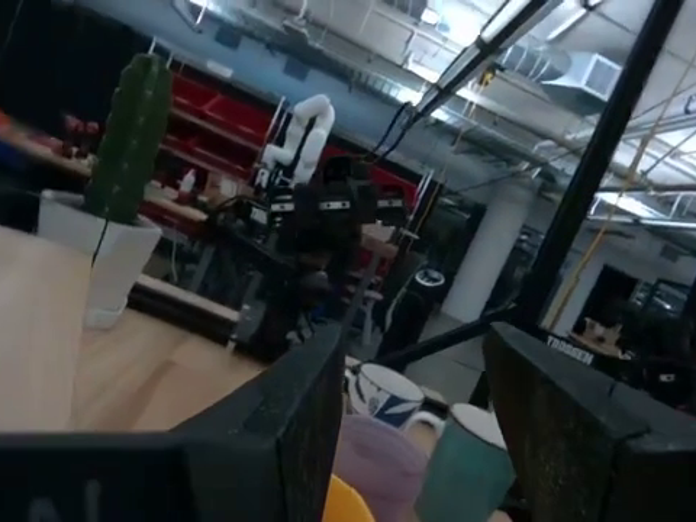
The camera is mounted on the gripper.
From where the camera is, is pixel (x=602, y=70) the more distant one compared to pixel (x=647, y=242)?

no

how far is pixel (x=409, y=421) from pixel (x=647, y=242) in real life
Give it in meters.

5.25 meters

Can you tell how far pixel (x=661, y=197) is from the camera (meters)?

4.57 meters

Estimate depth: pixel (x=672, y=286). Give it in meters.

4.67 meters

What's the camera depth reading for pixel (x=287, y=70) (meters)?

4.56 meters

closer to camera: pixel (x=409, y=421) or pixel (x=287, y=102)?

pixel (x=409, y=421)

